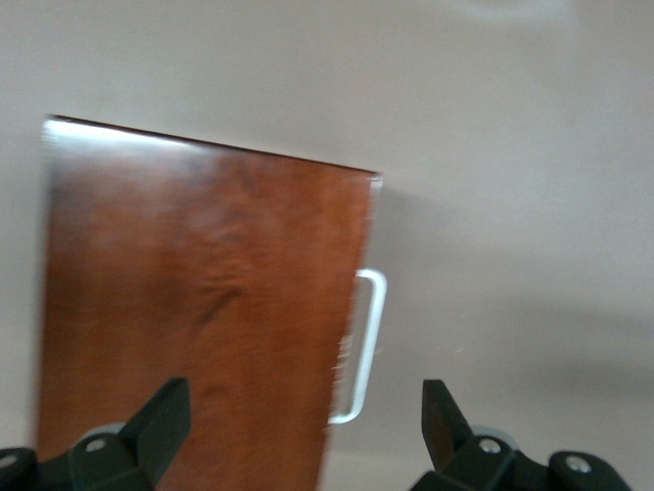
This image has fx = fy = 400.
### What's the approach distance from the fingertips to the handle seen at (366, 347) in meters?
In the gripper's forward direction, the gap from the tips to the handle seen at (366, 347) measures 0.398 meters.

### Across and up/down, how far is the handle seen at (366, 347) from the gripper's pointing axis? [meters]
In the gripper's own frame, pointing the fingers straight at the handle seen at (366, 347) calls for a shift of 0.062 meters right and 0.113 meters down.

